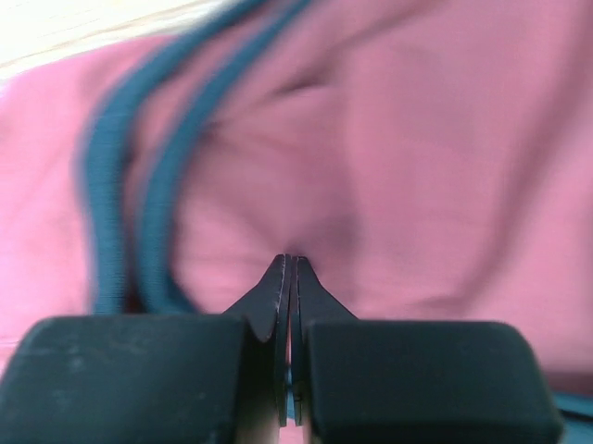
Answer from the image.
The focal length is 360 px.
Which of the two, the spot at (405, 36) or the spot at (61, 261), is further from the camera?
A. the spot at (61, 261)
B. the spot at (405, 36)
A
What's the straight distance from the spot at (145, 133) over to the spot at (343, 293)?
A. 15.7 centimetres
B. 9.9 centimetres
B
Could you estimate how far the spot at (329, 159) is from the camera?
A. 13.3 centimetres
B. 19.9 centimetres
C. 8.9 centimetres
A
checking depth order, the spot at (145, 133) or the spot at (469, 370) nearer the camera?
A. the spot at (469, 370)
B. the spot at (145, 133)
A
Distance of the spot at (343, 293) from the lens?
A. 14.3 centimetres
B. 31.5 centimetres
A
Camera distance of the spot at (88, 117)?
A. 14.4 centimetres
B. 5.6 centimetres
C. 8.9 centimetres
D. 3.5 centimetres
A
